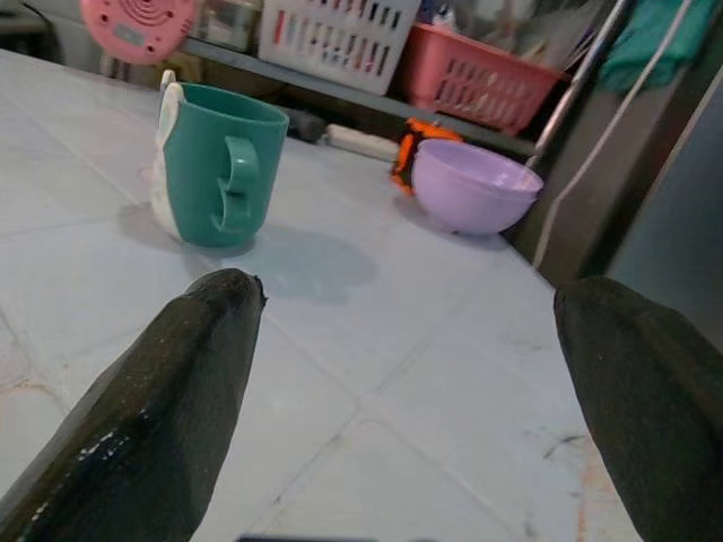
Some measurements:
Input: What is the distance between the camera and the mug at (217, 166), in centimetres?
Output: 27.7
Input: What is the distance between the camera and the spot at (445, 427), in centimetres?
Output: 23.3
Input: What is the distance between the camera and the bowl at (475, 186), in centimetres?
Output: 46.2
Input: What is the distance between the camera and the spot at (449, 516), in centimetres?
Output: 18.6
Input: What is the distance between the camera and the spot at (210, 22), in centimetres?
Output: 67.1
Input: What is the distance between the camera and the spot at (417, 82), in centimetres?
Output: 75.3
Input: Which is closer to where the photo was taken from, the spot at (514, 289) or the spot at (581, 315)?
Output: spot at (581, 315)
